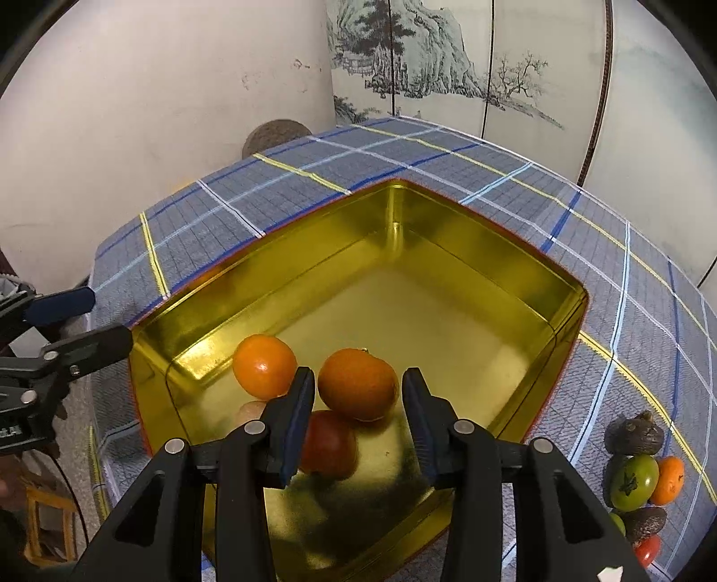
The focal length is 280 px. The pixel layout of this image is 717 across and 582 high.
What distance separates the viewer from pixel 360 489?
11.7 centimetres

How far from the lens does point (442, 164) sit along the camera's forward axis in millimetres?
343

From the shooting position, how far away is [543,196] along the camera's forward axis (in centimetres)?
29.3

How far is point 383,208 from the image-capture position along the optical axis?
0.222 meters

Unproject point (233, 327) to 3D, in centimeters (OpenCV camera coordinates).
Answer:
(-8.7, 1.7, 18.1)

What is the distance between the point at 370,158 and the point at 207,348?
329 mm

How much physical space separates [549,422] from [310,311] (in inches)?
6.94

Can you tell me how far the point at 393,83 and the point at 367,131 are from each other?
91.6 cm

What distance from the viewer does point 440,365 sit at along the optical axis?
15.9 centimetres

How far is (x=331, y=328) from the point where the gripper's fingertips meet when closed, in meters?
0.057

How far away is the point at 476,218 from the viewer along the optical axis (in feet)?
0.579

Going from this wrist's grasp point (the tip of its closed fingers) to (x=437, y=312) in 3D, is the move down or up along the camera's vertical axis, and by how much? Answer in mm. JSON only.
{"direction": "up", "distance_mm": 31}

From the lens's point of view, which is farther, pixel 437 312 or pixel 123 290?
pixel 123 290

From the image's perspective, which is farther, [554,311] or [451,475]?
[554,311]

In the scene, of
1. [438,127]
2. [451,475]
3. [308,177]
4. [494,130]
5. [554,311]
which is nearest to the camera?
[451,475]

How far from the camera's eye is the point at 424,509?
0.348 ft

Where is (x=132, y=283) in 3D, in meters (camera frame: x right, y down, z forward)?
(-0.240, -0.022, 0.224)

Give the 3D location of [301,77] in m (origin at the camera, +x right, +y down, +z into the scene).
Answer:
(-0.322, -1.336, 1.194)

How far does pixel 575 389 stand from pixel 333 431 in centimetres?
16.0

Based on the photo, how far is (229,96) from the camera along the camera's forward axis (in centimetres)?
104.3

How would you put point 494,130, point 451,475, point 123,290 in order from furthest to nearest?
point 494,130 > point 123,290 > point 451,475

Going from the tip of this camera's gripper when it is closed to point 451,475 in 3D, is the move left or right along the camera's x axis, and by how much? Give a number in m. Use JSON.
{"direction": "right", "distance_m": 0.026}

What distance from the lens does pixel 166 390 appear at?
144 mm

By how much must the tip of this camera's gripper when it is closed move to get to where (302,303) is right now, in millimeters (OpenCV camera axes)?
(-39, -37, 64)

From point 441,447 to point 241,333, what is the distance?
151 millimetres

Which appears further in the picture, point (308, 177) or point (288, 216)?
point (308, 177)

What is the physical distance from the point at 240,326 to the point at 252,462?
133 mm
